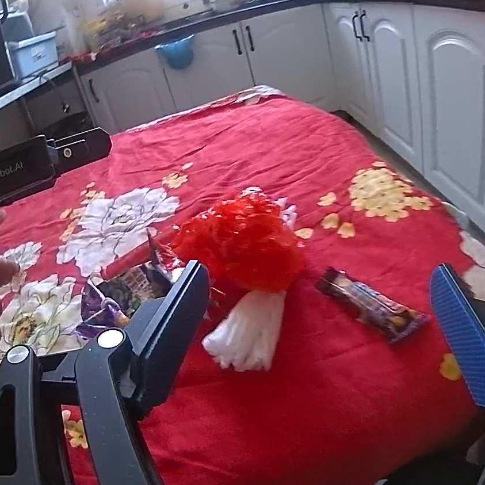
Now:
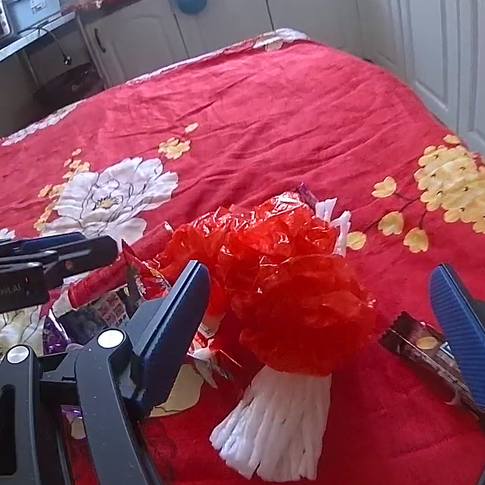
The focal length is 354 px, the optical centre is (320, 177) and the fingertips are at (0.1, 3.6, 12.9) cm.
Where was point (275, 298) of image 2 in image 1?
[244, 238]
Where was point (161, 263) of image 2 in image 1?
[172, 246]
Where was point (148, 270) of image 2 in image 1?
[163, 249]
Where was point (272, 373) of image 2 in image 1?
[244, 296]
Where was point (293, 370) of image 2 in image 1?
[256, 288]
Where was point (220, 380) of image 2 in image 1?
[211, 310]
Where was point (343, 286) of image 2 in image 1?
[283, 232]
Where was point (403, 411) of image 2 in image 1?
[330, 330]
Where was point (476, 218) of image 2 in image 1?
[388, 213]
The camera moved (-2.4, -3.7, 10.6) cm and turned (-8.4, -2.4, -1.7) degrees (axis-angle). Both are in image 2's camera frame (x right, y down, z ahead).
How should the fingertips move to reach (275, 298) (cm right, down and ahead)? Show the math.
In image 1: (244, 238)
Lens distortion: small
With the camera's turn undone = (244, 238) rotated by (8.4, 2.4, 1.7) degrees = (259, 183)
Parallax in y = 183 - 298 = -115 px
Pixels from centre = 183 - 177 = 6 px
Depth = (focal length * move down - pixels from centre * move ahead) / parallax = (354 * (-3.7) - 6 * 10.6) / (-115) = (-1309.8 - 63.6) / (-115) = -1373.4 / (-115) = 11.9 cm
Right of the camera ≈ -1.6 cm
Down from the camera ≈ 4.3 cm
From the fingertips = (right, down, depth) - fingertips = (-1.6, 4.3, 11.9) - (0.1, 3.6, 12.9) = (-1.7, 0.7, -1.0) cm
Would closing now pinch that exact spot? yes
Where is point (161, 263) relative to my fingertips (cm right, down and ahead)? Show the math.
In image 1: (172, 246)
Lens distortion: noticeable, but triangulation still works here
With the camera's turn undone = (172, 246) rotated by (8.4, 2.4, 1.7) degrees = (190, 189)
Parallax in y = 189 - 263 = -74 px
Pixels from centre = 189 - 177 = 12 px
Depth = (focal length * move down - pixels from centre * move ahead) / parallax = (354 * (-3.7) - 12 * 10.6) / (-74) = (-1309.8 - 127.2) / (-74) = -1437 / (-74) = 19.4 cm
Right of the camera ≈ -9.7 cm
Down from the camera ≈ 5.2 cm
From the fingertips = (right, down, depth) - fingertips = (-9.7, 5.2, 19.4) - (0.1, 3.6, 12.9) = (-9.8, 1.6, 6.5) cm
Would closing now pinch that exact spot? no
